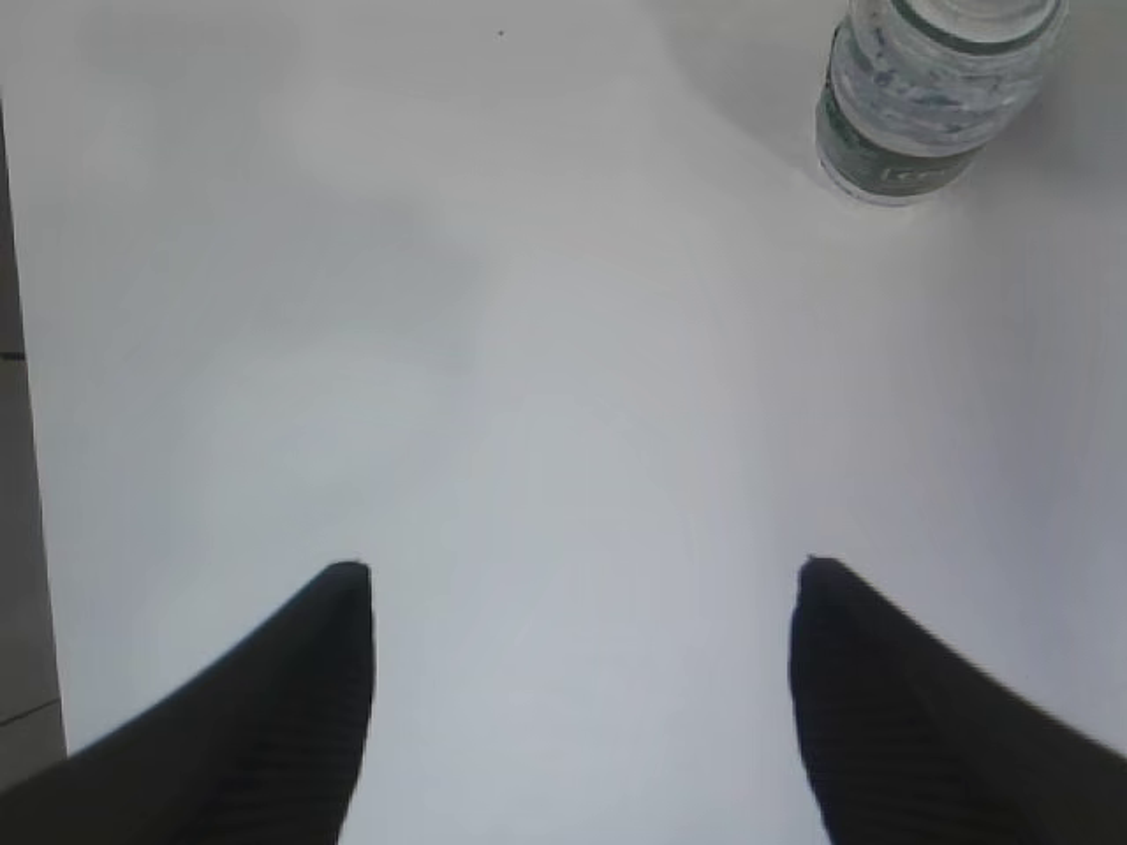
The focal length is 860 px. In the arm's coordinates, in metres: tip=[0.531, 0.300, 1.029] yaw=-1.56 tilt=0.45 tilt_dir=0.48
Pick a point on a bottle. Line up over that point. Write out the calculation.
Bottle: pixel (928, 78)
Where the gripper would land: (700, 488)
Gap right in the picture: about 0.067 m
Gap up in the picture: about 0.118 m
Picture right, in the arm's axes = (cos(yaw), sin(yaw)) = (cos(-1.56), sin(-1.56)) = (0.011, -1.000)
Picture up, in the arm's axes = (-sin(yaw), cos(yaw)) = (1.000, 0.011)
Move = gap right * picture right + gap up * picture up = 0.067 * (0.011, -1.000) + 0.118 * (1.000, 0.011) = (0.119, -0.066) m
Goal = tip + move = (0.531, 0.300) + (0.119, -0.066) = (0.650, 0.234) m
Length of the move = sqrt(0.119^2 + (-0.066)^2) = 0.136 m
Lined up already (within 0.02 m)? 0.136 >= 0.02, so no
